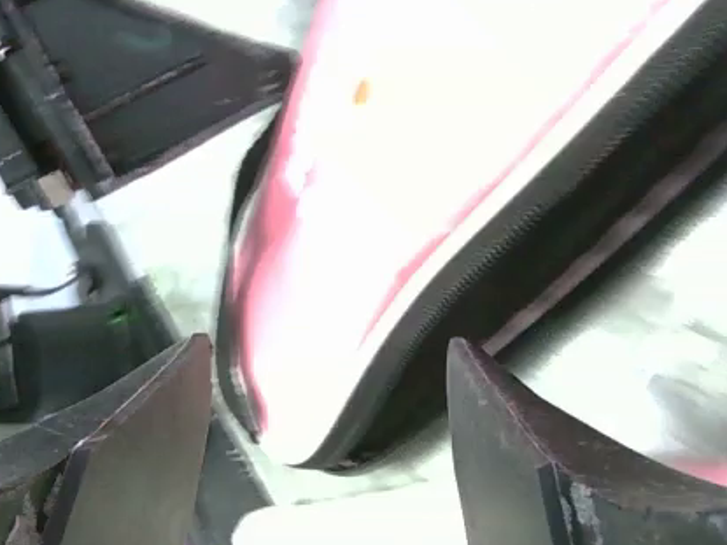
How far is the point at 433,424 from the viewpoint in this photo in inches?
8.98

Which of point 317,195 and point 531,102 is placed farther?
point 317,195

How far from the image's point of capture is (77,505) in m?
0.079

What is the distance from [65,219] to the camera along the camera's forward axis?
0.517 meters

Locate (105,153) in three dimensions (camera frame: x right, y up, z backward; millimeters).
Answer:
(-82, 38, -218)

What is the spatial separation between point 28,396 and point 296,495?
16.9cm

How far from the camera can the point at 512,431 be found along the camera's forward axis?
93 millimetres

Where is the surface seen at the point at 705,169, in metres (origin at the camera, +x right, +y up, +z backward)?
(0.077, 0.023, -0.155)

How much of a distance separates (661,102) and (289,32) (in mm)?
186

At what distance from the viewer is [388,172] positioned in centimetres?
18.1

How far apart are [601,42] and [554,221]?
0.040 m

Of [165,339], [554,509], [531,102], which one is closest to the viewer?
[554,509]

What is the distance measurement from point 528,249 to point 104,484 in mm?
108

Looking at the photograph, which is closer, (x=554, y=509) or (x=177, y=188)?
(x=554, y=509)

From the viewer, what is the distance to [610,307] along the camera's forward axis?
0.176m

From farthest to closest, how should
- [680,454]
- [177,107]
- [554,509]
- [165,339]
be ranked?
[165,339], [177,107], [680,454], [554,509]

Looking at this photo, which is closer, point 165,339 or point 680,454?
point 680,454

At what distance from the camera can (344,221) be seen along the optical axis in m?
0.197

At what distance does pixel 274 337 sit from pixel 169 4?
230mm

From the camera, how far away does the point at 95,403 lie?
104 mm

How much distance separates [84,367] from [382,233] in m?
0.269

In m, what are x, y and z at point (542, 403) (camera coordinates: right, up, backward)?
(0.027, -0.020, -0.105)

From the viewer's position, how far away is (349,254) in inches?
7.73
